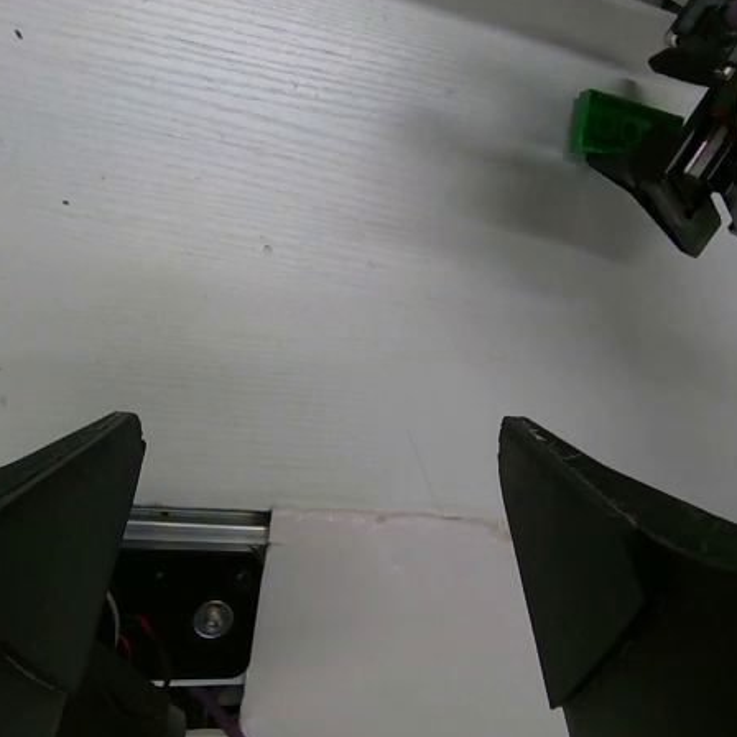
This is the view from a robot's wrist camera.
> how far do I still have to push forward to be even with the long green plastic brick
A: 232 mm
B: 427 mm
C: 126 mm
A
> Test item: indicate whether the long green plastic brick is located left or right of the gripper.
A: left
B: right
B
